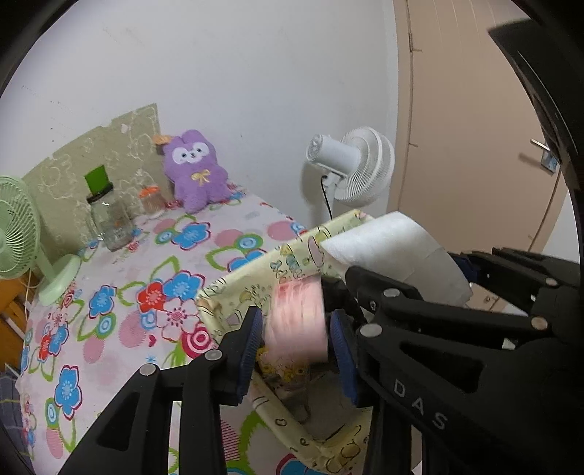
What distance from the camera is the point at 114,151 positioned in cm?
38.5

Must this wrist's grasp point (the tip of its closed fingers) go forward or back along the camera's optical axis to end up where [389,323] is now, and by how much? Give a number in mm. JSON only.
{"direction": "back", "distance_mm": 54}

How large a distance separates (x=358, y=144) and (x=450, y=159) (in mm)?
521

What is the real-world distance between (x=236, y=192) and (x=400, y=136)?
3.009 ft

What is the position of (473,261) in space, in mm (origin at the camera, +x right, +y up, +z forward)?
(105, -4, 101)

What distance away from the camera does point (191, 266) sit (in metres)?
0.340

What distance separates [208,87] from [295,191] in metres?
0.497

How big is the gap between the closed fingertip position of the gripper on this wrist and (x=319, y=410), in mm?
114

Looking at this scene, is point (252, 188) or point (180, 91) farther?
point (252, 188)

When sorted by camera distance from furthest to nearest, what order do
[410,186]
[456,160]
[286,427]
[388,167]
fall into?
[410,186], [456,160], [388,167], [286,427]

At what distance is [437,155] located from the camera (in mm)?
830

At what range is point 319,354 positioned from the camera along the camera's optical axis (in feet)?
0.382

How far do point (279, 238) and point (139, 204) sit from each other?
430 mm

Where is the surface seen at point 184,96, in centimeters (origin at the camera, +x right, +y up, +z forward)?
(-28.8, 41.7, 42.8)

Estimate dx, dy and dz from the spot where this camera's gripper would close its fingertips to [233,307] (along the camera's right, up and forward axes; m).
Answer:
(-0.051, -0.009, 0.051)

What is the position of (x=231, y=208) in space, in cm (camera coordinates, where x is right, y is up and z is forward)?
(-14.0, 10.5, 48.1)

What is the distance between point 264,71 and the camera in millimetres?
505

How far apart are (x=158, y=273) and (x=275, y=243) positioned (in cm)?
20.9

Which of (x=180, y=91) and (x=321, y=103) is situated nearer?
(x=180, y=91)

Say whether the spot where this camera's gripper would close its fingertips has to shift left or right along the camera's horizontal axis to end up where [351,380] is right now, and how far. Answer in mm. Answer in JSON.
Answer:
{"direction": "right", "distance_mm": 19}

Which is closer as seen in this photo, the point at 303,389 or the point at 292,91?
the point at 303,389

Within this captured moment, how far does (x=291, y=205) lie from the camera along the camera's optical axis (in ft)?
2.818

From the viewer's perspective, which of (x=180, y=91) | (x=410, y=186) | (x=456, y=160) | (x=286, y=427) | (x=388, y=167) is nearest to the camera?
(x=286, y=427)

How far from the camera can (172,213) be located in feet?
1.603

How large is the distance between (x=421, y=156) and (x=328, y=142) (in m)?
0.626

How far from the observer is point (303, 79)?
58.9 cm

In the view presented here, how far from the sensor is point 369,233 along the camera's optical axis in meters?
0.131
